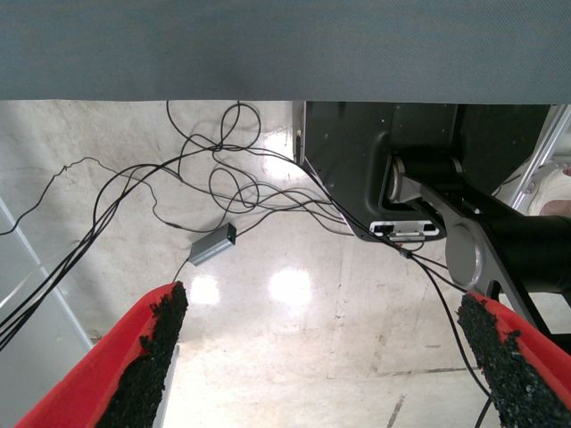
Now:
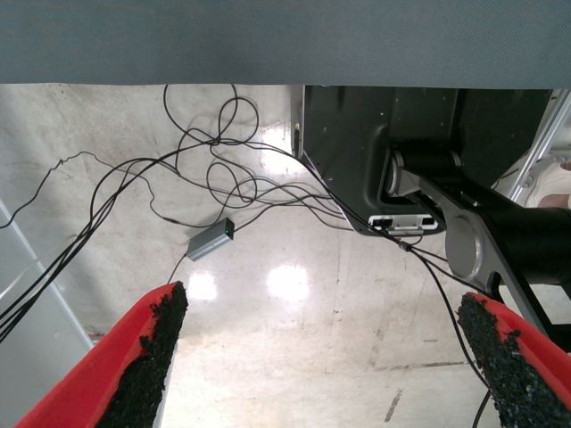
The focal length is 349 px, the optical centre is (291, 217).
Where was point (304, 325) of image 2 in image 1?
[306, 330]
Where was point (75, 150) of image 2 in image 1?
[79, 155]
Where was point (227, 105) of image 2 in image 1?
[230, 111]
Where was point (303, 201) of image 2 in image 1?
[305, 207]
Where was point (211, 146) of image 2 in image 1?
[214, 152]
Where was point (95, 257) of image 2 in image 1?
[98, 261]
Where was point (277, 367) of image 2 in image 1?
[279, 372]
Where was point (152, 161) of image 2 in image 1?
[155, 167]
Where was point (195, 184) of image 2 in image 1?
[198, 189]
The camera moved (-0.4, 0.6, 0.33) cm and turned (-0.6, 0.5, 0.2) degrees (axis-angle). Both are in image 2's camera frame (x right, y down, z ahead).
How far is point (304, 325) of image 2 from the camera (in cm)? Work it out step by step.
Match in image 1: (306, 330)
Lens distortion: small
Without the rotation = (306, 330) rotated by (0.6, -0.5, -0.2) degrees = (303, 326)
Disparity in x = 303 - 304 = -1 px, too small to triangulate
Depth by eye ≈ 200.1 cm
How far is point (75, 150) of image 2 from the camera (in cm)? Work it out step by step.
Match in image 1: (79, 155)
Lens distortion: small
Without the rotation = (79, 155) rotated by (0.6, -0.5, -0.2) degrees = (74, 152)
Disparity in y = 152 - 150 = 2 px, too small to triangulate
Depth by eye ≈ 119.9 cm
